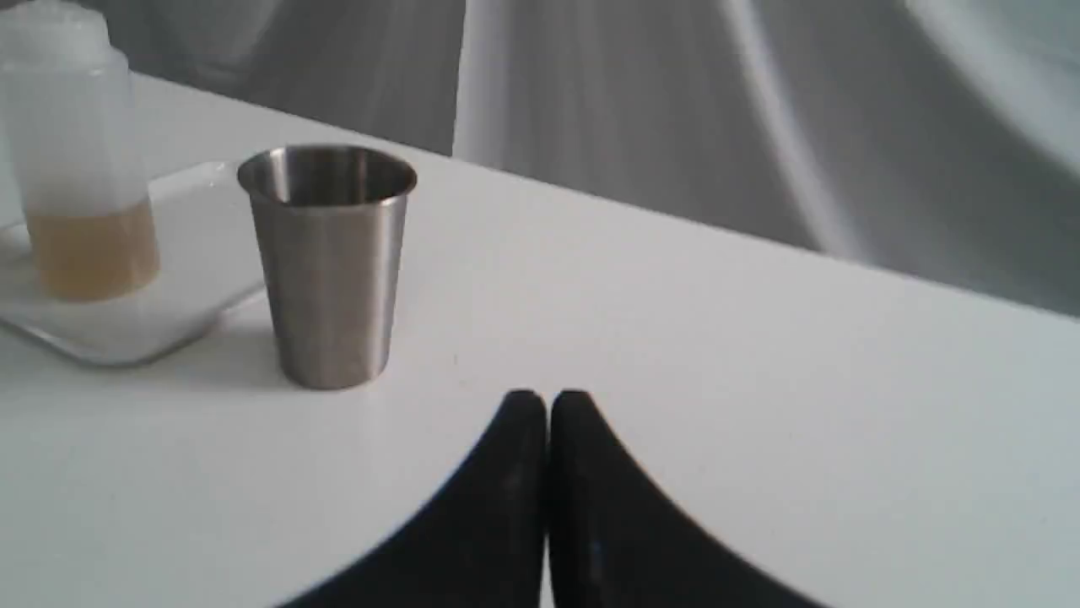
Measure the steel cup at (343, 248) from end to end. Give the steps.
Physical span ≈ 13.7 cm
Endpoints: (319, 144), (373, 379)
Apparent span = √((373 - 319)² + (379 - 144)²) = 241 px
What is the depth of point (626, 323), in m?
0.540
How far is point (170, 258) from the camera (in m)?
0.524
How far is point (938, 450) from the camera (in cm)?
45.8
